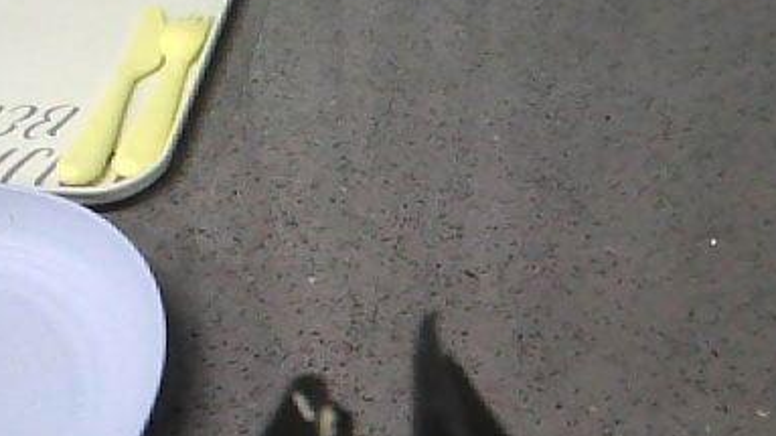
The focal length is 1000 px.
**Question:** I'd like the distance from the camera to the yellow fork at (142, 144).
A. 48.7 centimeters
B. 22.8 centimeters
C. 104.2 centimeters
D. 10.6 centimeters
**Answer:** A

